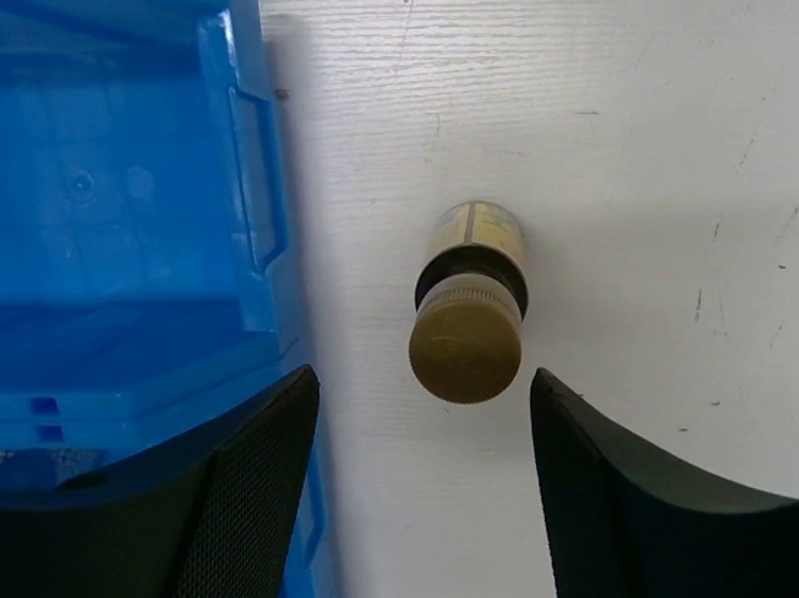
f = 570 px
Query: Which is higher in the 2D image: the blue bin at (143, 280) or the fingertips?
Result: The blue bin at (143, 280)
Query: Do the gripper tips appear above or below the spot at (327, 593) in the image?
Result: Above
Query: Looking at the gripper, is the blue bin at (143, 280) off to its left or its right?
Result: Left
